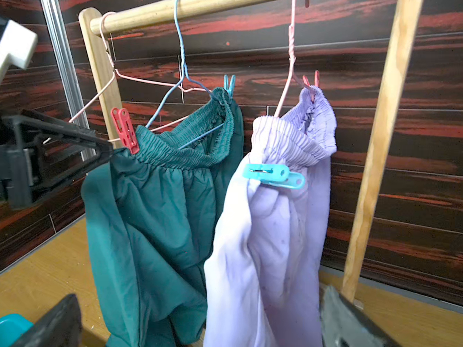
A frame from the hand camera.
If the light blue clothespin at column 272, row 174 were put where the red clothespin at column 121, row 114 is and the red clothespin at column 121, row 114 where the light blue clothespin at column 272, row 174 is, would the red clothespin at column 121, row 114 be moving toward the camera? Format: JSON
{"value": "yes"}
If the picture were mirrored top-to-bottom, would the red clothespin at column 121, row 114 then sit nearer the top edge than the light blue clothespin at column 272, row 174? Format: JSON
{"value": "no"}
Copying the photo's arrangement of the red clothespin at column 121, row 114 and the light blue clothespin at column 272, row 174 onto a shelf, which side would the light blue clothespin at column 272, row 174 occupy, left or right? Format: JSON
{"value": "right"}
Which way, left or right in the camera's view, would the light blue clothespin at column 272, row 174 move if kicked on the side turned away from the red clothespin at column 121, row 114? Format: JSON
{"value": "left"}
Cutting away the image from the bottom up, is the red clothespin at column 121, row 114 gone before the light blue clothespin at column 272, row 174? Format: JSON
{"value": "no"}
